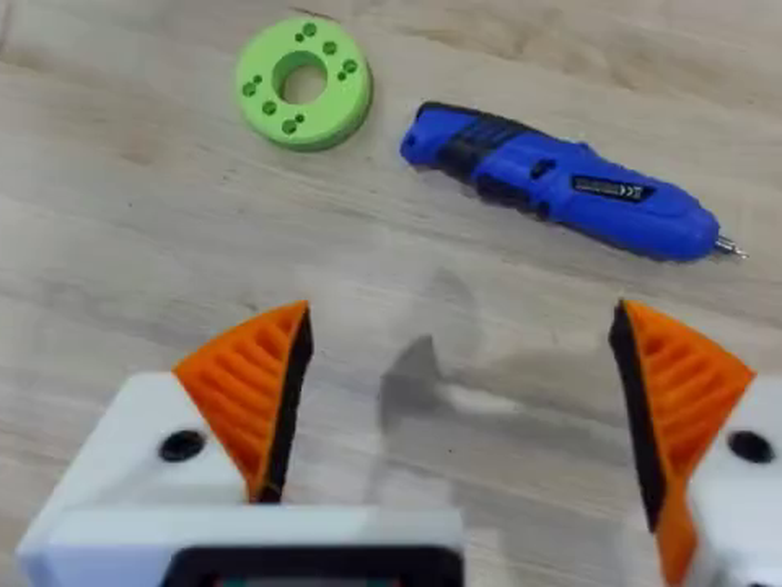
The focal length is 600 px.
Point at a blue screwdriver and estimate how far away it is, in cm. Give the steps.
Pixel: (533, 172)
Endpoints: (411, 127), (736, 243)
Apparent span = √((736 - 411)² + (243 - 127)²) = 345 px
True span ≈ 22.8 cm
Distance from the camera = focal length × true span / apparent span = 600 × 22.8 / 345 = 39.7 cm
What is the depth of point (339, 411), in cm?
39.2
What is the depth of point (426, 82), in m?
0.419
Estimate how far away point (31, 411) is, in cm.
39.7
